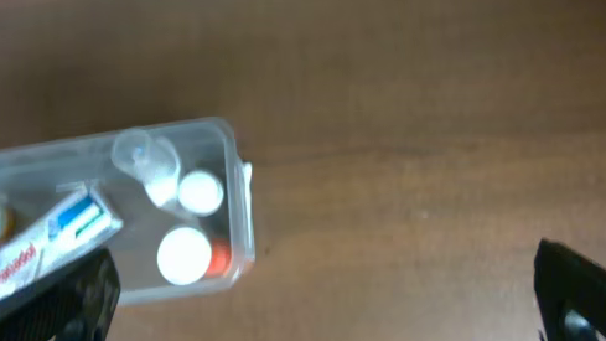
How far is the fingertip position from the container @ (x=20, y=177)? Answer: It's 0.406 m.
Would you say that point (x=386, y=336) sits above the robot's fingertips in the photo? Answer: No.
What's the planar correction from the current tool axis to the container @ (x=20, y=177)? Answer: It's 0.283 m to the left and 0.139 m down in the gripper's frame.
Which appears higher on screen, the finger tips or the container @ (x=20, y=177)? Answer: The container @ (x=20, y=177) is higher in the frame.
